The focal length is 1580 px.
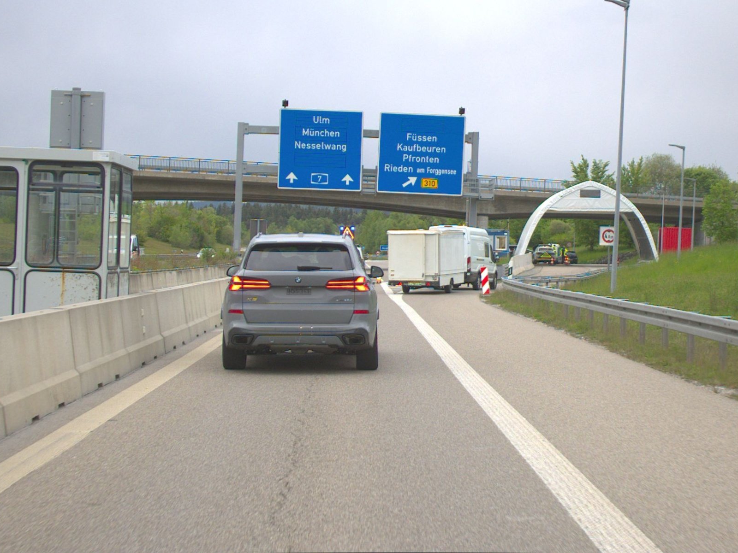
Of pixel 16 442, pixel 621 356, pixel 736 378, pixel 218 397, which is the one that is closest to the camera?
pixel 16 442

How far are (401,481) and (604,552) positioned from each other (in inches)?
105

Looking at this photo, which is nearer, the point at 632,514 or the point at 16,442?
the point at 632,514

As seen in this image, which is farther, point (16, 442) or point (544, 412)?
point (544, 412)

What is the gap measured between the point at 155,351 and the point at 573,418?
25.8 feet

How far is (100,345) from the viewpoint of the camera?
55.8 feet

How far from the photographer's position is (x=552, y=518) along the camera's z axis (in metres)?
9.12

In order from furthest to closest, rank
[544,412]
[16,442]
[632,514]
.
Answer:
[544,412], [16,442], [632,514]

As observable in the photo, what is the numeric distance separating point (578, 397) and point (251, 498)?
768cm

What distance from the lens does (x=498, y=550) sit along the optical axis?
8.07m

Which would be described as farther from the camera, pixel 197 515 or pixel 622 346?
pixel 622 346

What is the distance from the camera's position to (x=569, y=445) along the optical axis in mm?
12541

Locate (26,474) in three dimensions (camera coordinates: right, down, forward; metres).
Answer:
(-2.32, 1.33, 10.76)

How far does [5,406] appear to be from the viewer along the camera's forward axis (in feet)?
40.7

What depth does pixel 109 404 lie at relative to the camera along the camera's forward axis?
15.5 m

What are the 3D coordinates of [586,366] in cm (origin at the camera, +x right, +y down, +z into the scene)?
(297, 121, 2147)

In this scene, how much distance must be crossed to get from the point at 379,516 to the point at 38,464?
3275mm

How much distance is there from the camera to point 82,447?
12238mm

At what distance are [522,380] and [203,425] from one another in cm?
594

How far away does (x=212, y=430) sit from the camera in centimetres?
1337

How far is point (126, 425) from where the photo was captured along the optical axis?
13.7 meters

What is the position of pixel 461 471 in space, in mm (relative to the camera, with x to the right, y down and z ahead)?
(646, 1352, 11001)

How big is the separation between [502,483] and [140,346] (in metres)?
10.0
